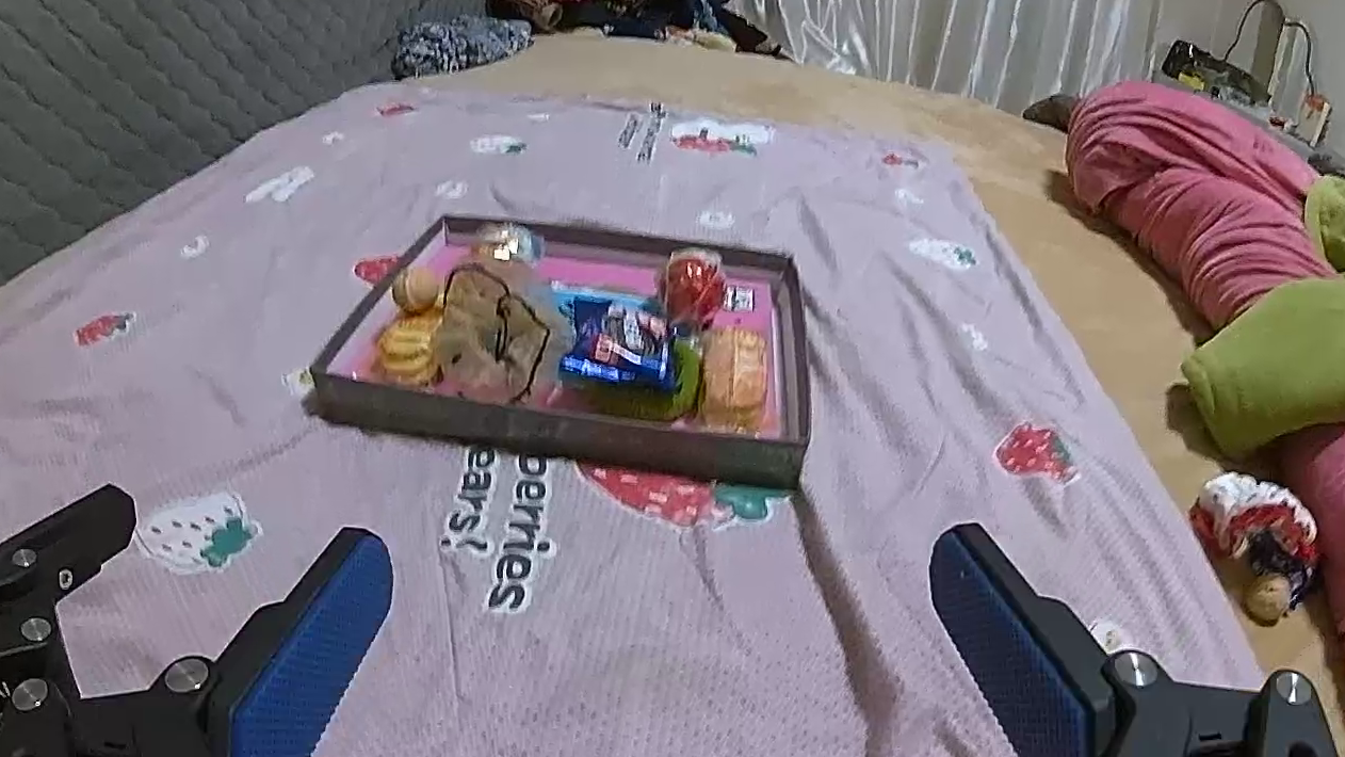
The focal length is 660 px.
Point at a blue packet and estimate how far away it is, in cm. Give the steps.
Pixel: (620, 340)
Edges: (576, 338), (670, 349)
Span in the image = sqrt((670 - 576)^2 + (349 - 338)^2) = 95 px
Actual span ≈ 5.8 cm
Depth = focal length * actual span / span in the image = 660 * 5.8 / 95 = 40.3 cm
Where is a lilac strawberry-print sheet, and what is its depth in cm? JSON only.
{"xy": [698, 735], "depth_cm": 22.7}
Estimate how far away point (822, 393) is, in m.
0.434
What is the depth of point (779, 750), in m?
0.224
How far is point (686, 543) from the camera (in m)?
0.321
